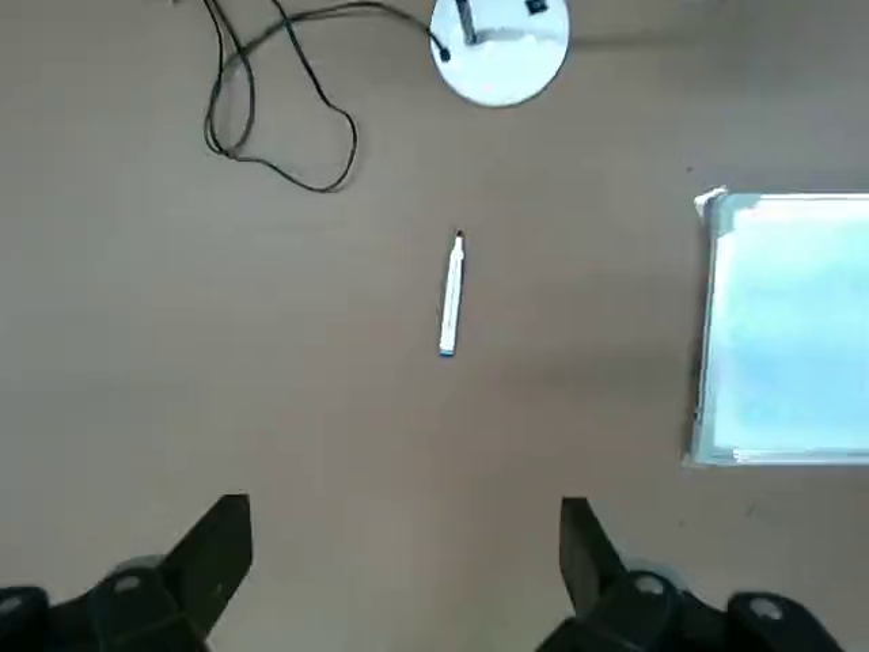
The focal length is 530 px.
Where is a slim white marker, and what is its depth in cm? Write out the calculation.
Pixel: (456, 257)
Opposite edges: (446, 356), (459, 231)
Size in pixels = sqrt((459 - 446)**2 + (356 - 231)**2) = 126 px
Real size ~ 13.8 cm
Depth = focal length * real size / size in pixels = 530 * 13.8 / 126 = 58.0 cm
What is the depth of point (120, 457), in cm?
62.4
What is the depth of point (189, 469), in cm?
62.3
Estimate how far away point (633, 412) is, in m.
0.590
